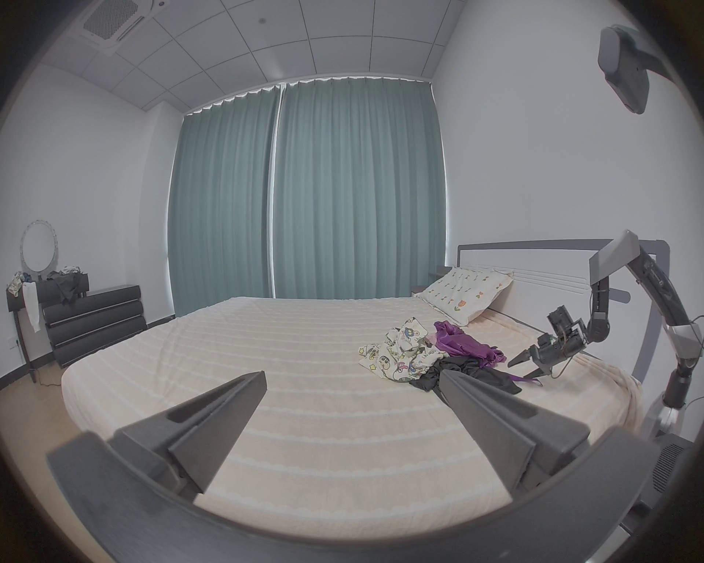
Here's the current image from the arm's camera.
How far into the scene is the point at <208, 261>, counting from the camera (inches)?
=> around 74.6 inches
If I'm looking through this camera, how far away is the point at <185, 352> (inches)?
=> around 23.2 inches
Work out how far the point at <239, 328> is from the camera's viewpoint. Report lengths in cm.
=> around 88.2 centimeters
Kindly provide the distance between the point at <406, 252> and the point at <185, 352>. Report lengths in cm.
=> around 186.3 centimeters
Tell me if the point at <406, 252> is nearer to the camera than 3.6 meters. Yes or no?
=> yes
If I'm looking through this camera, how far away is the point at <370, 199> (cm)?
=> around 177.5 centimeters
